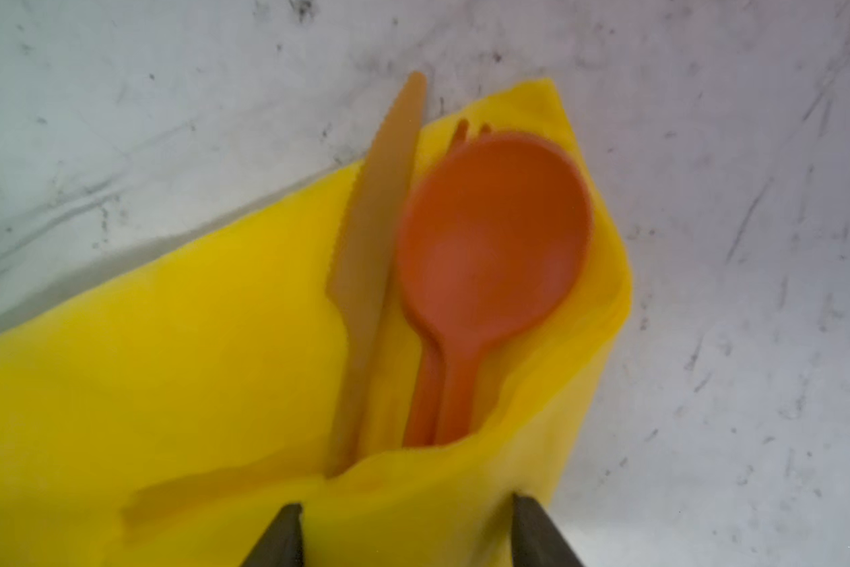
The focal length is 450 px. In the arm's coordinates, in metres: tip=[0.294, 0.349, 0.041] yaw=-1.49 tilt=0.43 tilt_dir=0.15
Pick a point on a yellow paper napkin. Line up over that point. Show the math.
Yellow paper napkin: at (186, 390)
Spot straight below the gripper: (403, 471)
Offset right in the picture ≈ -0.052 m
Offset up in the picture ≈ 0.021 m
Picture right, in the arm's axes = (cos(yaw), sin(yaw)) = (cos(-1.49), sin(-1.49)) = (0.081, -0.997)
Picture up, in the arm's axes = (-sin(yaw), cos(yaw)) = (0.997, 0.081)
Move = offset right × picture right + offset up × picture up = -0.052 × (0.081, -0.997) + 0.021 × (0.997, 0.081) = (0.017, 0.054) m
Target = tip + move = (0.294, 0.349) + (0.017, 0.054) = (0.311, 0.403) m
Distance to move = √(0.017² + 0.054²) = 0.057 m
Lined up already (within 0.02 m)? 0.057 ≥ 0.02, so no
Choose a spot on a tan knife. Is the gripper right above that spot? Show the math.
Tan knife: at (375, 236)
Spot straight below the gripper: (403, 471)
Offset right in the picture ≈ -0.006 m
Offset up in the picture ≈ 0.057 m
Picture right, in the arm's axes = (cos(yaw), sin(yaw)) = (cos(-1.49), sin(-1.49)) = (0.081, -0.997)
Picture up, in the arm's axes = (-sin(yaw), cos(yaw)) = (0.997, 0.081)
Move = offset right × picture right + offset up × picture up = -0.006 × (0.081, -0.997) + 0.057 × (0.997, 0.081) = (0.056, 0.011) m
Target = tip + move = (0.294, 0.349) + (0.056, 0.011) = (0.350, 0.360) m
Distance to move = √(0.056² + 0.011²) = 0.057 m
Lined up (within 0.02 m)? 0.057 ≥ 0.02, so no
